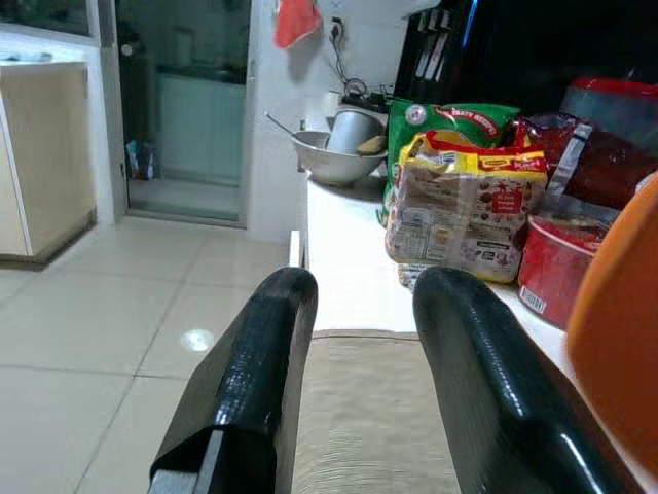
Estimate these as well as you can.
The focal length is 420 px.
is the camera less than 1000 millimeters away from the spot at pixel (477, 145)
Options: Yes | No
Yes
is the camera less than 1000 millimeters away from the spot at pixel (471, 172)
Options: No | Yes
Yes
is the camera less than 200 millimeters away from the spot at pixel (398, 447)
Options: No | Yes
No
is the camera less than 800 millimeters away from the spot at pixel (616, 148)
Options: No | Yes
Yes
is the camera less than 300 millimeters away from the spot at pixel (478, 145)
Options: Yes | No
No
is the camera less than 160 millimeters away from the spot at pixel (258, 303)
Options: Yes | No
Yes
